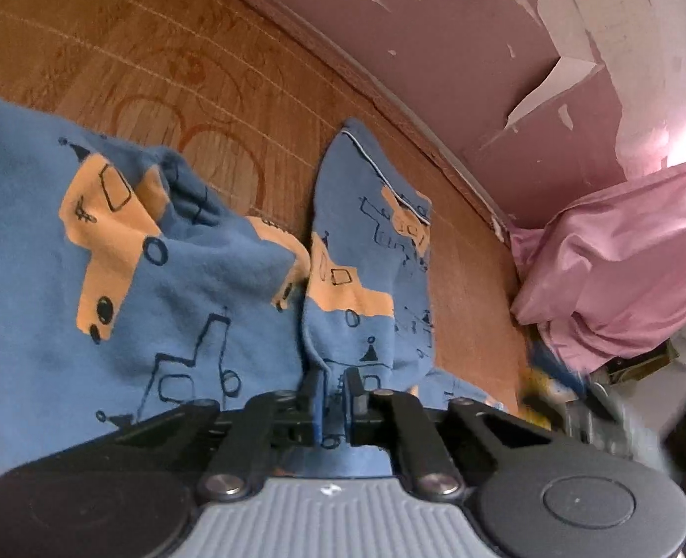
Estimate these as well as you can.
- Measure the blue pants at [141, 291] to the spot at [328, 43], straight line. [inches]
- 14.8 inches
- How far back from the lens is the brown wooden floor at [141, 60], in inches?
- 6.2 inches
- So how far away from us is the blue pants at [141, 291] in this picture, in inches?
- 4.4 inches
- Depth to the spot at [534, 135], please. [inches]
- 20.9 inches
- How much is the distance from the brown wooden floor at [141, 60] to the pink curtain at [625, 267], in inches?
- 31.1 inches
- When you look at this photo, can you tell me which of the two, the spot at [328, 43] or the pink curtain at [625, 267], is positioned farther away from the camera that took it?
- The pink curtain at [625, 267]
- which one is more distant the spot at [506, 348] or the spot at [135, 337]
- The spot at [506, 348]
